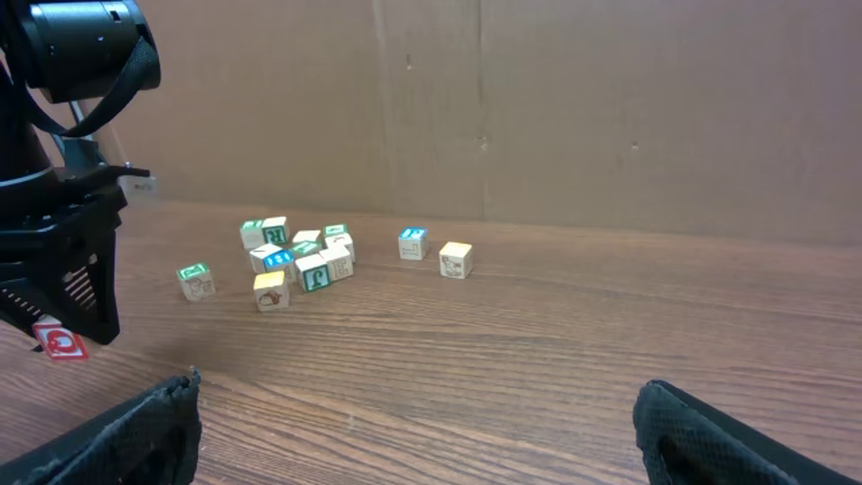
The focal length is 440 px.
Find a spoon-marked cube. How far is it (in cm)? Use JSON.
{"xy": [195, 276], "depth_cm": 49.2}
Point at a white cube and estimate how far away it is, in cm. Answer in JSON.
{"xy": [455, 253], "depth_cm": 49.2}
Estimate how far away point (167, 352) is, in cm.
41.9
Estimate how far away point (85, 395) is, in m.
0.373
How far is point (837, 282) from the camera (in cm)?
44.0
